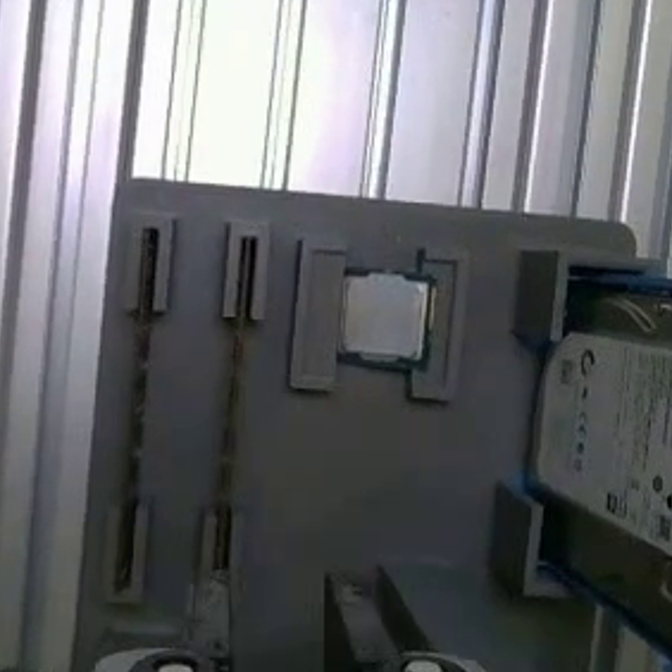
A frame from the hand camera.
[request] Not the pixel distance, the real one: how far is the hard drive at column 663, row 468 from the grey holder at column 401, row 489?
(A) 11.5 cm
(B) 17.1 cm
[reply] (A)
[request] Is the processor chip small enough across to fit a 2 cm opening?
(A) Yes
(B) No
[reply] (B)
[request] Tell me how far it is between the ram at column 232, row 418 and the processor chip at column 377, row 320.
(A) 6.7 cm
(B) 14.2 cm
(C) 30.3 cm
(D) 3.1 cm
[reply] (A)
